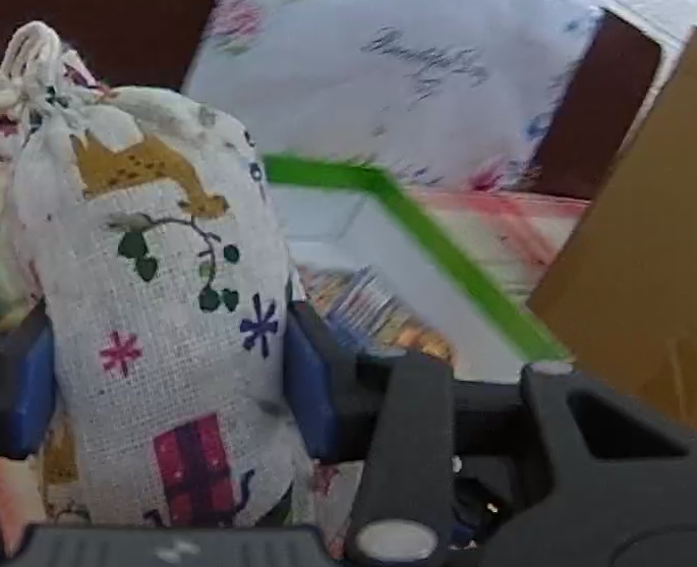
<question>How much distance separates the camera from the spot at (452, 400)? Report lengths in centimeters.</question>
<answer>It's 9.7 cm away.</answer>
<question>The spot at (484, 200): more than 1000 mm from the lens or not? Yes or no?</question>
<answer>no</answer>
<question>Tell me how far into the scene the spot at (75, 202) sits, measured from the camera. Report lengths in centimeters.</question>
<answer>It's roughly 12.9 cm from the lens.</answer>
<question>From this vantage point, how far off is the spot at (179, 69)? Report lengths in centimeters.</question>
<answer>Somewhere near 53.8 cm.</answer>
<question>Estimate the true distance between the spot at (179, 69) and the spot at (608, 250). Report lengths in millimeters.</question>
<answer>That's roughly 354 mm.</answer>
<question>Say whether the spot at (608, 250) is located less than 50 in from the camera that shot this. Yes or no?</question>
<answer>yes</answer>
